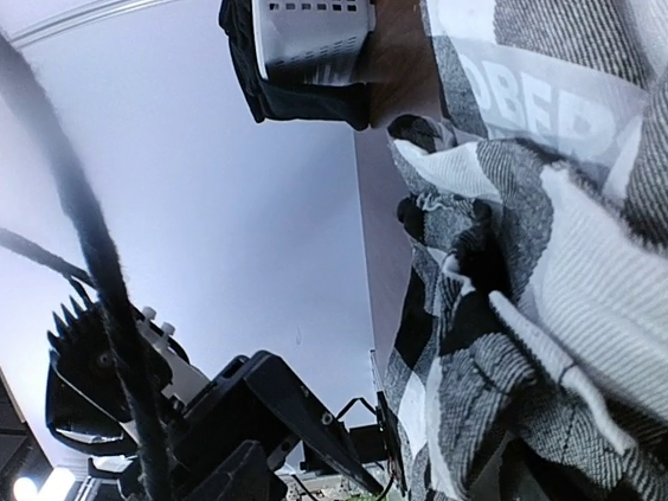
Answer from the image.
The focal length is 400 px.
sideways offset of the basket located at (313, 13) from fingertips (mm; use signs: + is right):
-58
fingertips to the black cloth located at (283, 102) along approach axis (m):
0.372
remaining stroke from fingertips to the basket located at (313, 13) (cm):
29.4
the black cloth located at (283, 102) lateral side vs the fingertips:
left
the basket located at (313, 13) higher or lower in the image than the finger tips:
higher
